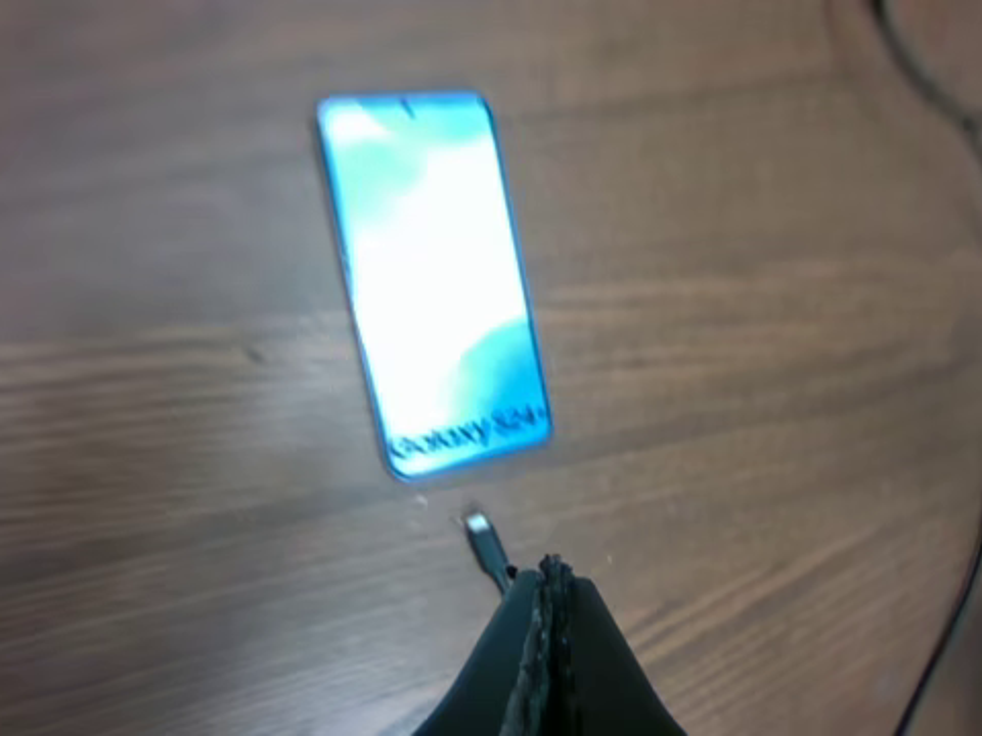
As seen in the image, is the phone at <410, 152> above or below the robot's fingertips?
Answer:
above
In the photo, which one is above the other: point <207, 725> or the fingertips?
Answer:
the fingertips
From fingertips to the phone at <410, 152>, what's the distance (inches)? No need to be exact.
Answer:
9 in
